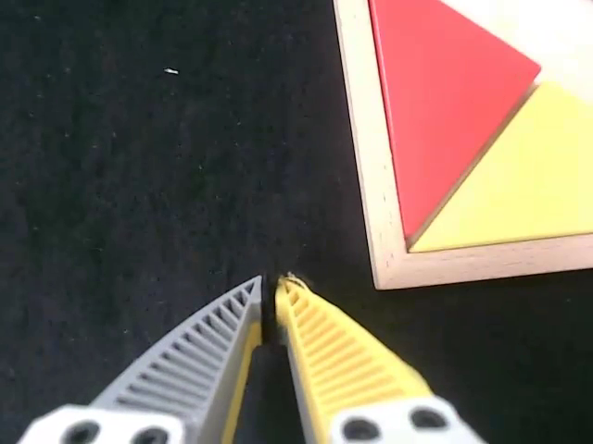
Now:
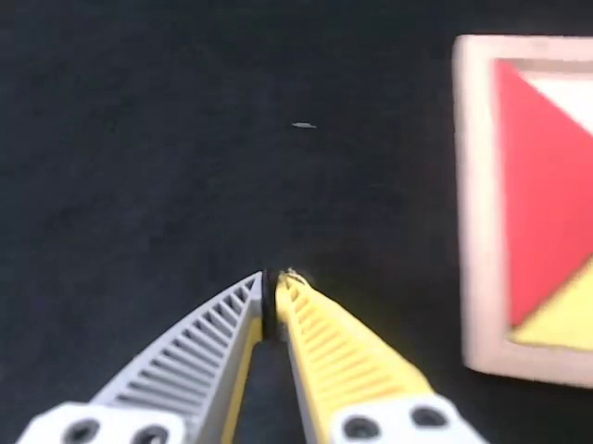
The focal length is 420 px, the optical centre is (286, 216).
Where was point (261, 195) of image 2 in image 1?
[144, 157]
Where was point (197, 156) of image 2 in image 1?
[67, 129]
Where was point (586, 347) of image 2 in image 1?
[486, 242]
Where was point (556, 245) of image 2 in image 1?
[443, 147]
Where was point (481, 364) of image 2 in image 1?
[389, 283]
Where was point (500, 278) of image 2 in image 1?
[393, 193]
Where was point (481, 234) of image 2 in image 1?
[369, 151]
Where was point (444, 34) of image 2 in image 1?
out of view
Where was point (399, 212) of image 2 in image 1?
[288, 145]
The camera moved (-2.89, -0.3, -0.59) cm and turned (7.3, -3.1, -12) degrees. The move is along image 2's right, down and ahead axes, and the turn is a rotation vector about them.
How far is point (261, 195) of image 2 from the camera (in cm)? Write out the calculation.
In image 1: (144, 157)
Lens distortion: small
Corrected for the turn = (144, 157) rotated by (-7.3, 3.1, 12) degrees = (180, 186)
Parallax in x = 180 − 261 = -81 px
Pixels from centre = 180 − 286 = -106 px
Depth = (focal length × move right − pixels from centre × move ahead) / parallax = (420 × (-2.89) − (-106) × (-0.59)) / (-81) = (-1213.8 − 62.54) / (-81) = -1276.34 / (-81) = 15.8 cm
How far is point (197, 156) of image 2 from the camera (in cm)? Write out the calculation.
In image 1: (67, 129)
Lens distortion: small
Corrected for the turn = (67, 129) rotated by (-7.3, 3.1, 12) degrees = (116, 146)
Parallax in x = 116 − 197 = -81 px
Pixels from centre = 116 − 286 = -170 px
Depth = (focal length × move right − pixels from centre × move ahead) / parallax = (420 × (-2.89) − (-170) × (-0.59)) / (-81) = (-1213.8 − 100.3) / (-81) = -1314.1 / (-81) = 16.2 cm
